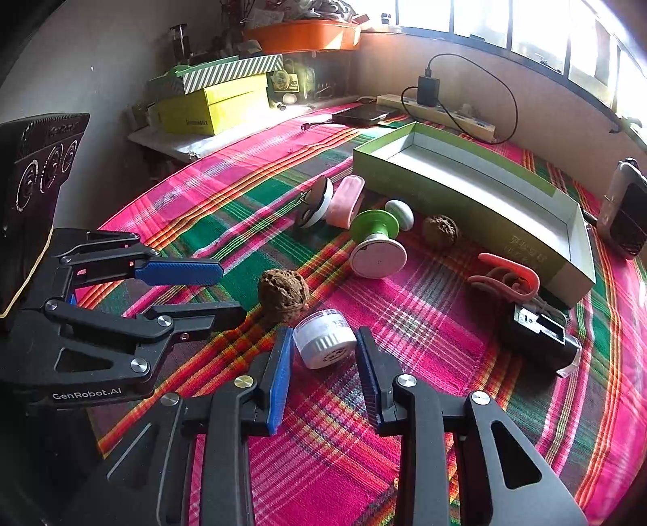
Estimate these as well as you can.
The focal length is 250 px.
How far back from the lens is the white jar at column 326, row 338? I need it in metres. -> 0.103
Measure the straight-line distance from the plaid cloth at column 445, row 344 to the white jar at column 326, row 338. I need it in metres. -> 0.073
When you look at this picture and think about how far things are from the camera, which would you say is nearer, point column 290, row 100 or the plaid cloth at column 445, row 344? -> plaid cloth at column 445, row 344
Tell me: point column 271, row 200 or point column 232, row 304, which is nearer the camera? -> point column 232, row 304
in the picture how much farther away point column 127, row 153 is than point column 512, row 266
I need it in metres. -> 0.536
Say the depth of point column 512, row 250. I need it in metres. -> 0.150
